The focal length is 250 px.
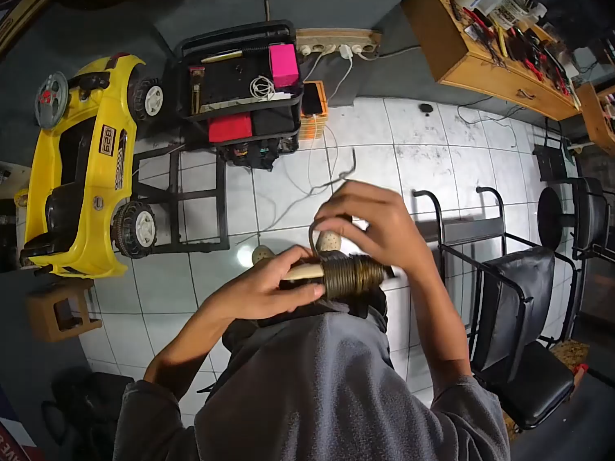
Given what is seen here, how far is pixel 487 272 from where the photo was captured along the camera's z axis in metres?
0.779

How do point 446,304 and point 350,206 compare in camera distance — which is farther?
point 446,304

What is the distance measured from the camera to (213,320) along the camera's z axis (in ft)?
0.835

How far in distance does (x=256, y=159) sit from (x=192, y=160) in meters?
0.391

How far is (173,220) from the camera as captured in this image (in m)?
1.227

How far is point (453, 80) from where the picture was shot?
53.2cm

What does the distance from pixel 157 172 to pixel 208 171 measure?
332 millimetres

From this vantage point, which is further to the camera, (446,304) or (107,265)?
(107,265)

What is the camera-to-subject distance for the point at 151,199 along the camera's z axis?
122.6 centimetres

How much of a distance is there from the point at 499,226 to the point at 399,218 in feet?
4.450

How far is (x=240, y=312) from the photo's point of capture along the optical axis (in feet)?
0.829

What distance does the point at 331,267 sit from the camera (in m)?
0.285

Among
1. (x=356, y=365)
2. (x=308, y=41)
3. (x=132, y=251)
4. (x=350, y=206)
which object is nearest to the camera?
(x=350, y=206)

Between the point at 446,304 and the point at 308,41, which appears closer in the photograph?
the point at 446,304

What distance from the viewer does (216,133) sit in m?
0.865

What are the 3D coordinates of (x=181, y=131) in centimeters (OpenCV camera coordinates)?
(-71.7, -58.5, 124.4)

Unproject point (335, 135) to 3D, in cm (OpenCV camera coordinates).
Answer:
(15.3, -50.8, 127.6)

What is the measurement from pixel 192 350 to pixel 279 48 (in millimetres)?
780

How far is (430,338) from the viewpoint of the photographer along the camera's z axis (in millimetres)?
305

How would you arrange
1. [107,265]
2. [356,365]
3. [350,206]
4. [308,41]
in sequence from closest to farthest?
[350,206]
[356,365]
[107,265]
[308,41]

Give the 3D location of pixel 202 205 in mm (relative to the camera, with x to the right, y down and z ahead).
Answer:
(-550, -133, 1244)

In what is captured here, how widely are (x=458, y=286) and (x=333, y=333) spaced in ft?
4.540

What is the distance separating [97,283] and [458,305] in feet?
7.719
